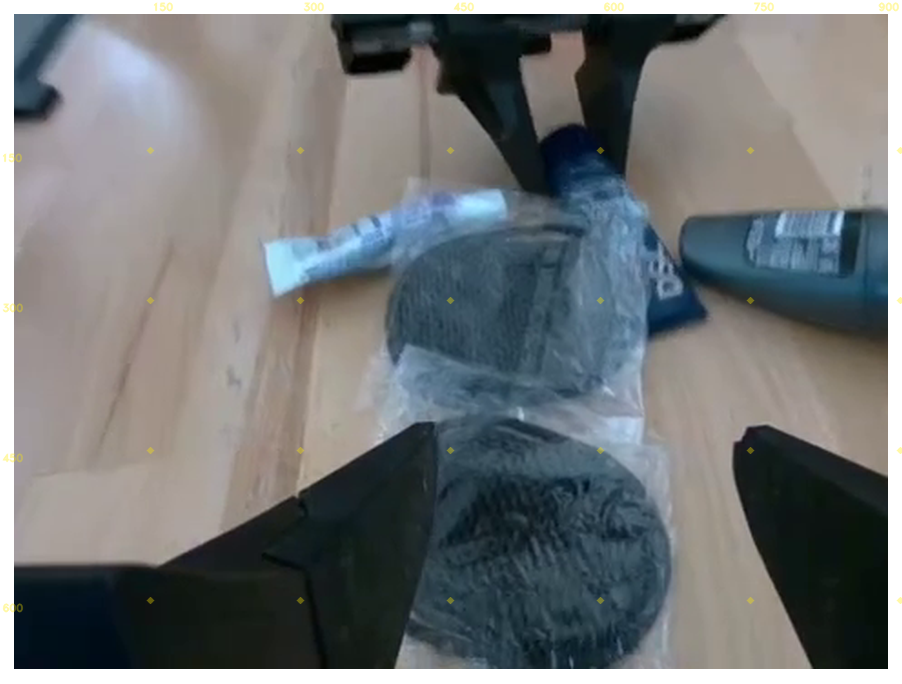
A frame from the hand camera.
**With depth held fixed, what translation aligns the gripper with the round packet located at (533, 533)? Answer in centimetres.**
left by 0.9 and down by 5.8

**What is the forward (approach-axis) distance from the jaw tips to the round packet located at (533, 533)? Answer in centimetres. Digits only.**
5.1

